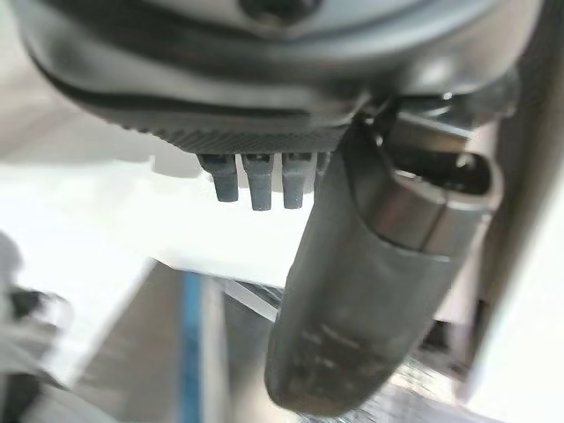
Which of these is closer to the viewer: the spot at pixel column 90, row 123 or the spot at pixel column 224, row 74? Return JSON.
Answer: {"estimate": "spot at pixel column 224, row 74"}
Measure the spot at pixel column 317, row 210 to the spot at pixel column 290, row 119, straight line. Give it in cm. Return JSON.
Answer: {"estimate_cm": 2.4}
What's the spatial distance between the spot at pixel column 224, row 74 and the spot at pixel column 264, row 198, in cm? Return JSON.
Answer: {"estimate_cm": 10.7}
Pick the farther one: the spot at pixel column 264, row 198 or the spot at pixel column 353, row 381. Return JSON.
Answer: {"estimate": "spot at pixel column 264, row 198"}
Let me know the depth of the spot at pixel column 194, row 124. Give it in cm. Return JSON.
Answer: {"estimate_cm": 7.1}
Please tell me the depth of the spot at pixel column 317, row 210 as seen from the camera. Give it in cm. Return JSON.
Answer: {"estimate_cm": 6.0}
